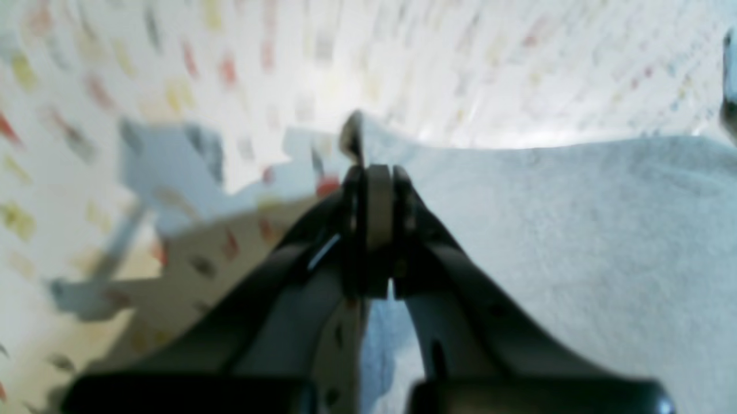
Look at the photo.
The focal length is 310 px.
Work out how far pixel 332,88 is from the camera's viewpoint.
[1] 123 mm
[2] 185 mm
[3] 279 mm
[2]
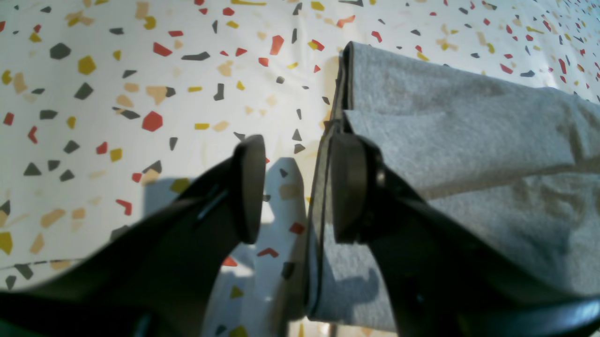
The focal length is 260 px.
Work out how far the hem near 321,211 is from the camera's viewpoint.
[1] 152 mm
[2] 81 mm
[1]
